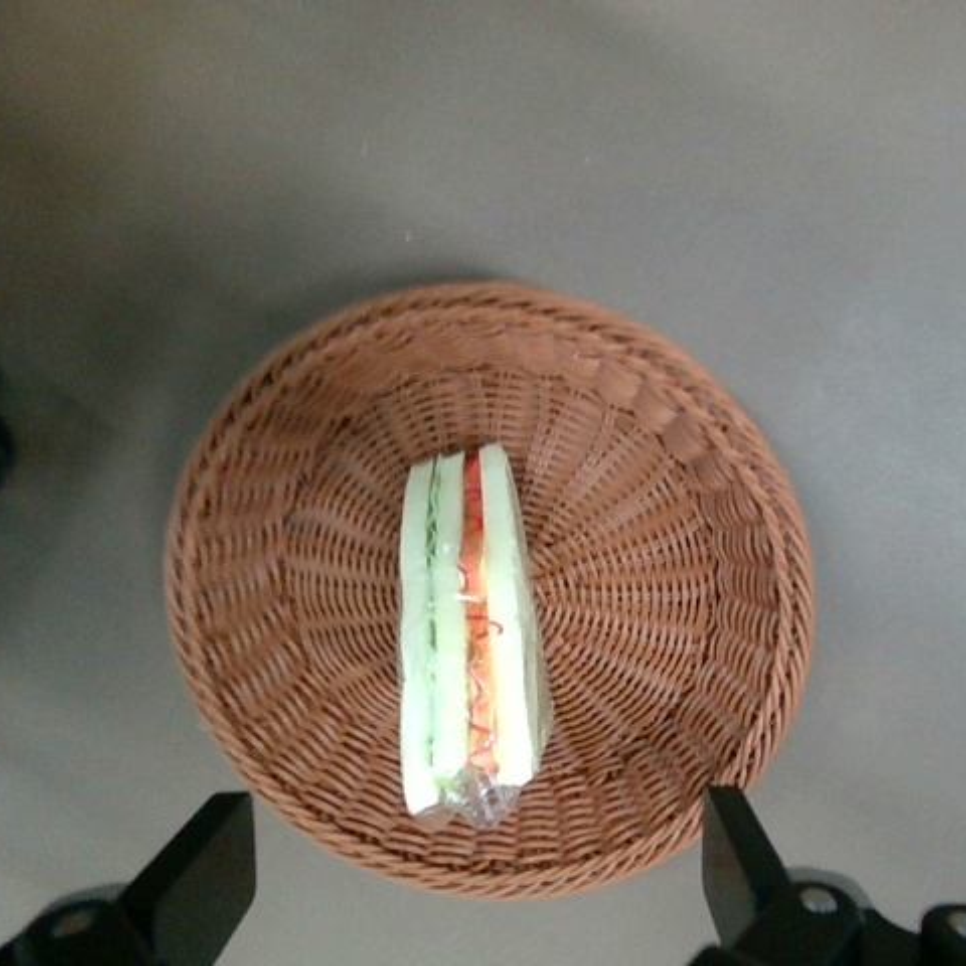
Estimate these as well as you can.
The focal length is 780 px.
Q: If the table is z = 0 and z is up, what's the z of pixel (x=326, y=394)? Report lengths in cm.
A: 3.2
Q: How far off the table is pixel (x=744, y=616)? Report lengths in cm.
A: 2.8
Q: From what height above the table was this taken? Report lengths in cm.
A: 38.4
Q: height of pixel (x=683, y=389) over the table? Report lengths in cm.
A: 5.6
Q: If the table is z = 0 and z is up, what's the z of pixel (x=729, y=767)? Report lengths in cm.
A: 5.4
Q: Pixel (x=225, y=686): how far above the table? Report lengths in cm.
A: 4.3
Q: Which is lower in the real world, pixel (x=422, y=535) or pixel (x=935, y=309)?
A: pixel (x=935, y=309)
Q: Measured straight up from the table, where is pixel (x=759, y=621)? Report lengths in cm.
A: 3.8
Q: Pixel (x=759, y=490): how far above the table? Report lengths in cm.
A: 6.0
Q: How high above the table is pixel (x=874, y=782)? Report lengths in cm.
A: 0.0
